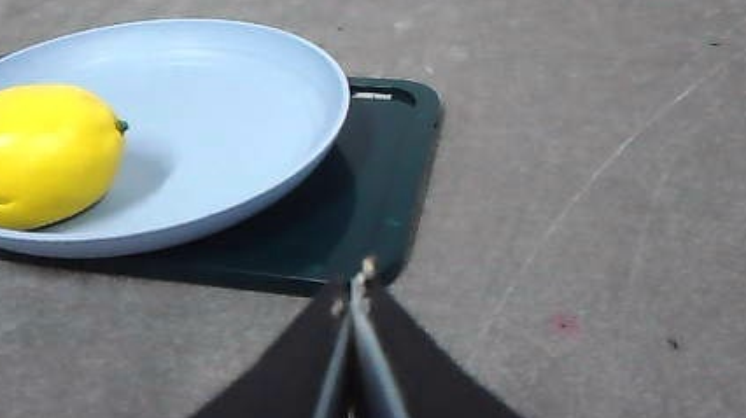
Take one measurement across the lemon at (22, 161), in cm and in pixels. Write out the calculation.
Real size ~ 5.7 cm
Edges: (22, 86), (22, 228)
Size in the image = 228 - 86 = 142 px
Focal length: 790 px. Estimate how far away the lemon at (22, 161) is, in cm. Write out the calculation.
Depth = focal length * real size / size in the image = 790 * 5.7 / 142 = 31.7 cm
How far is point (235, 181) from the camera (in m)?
0.350
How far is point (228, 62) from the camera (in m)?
0.425
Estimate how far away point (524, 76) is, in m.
0.443
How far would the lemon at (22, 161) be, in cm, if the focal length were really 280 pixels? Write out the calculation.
Depth = focal length * real size / size in the image = 280 * 5.7 / 142 = 11.2 cm
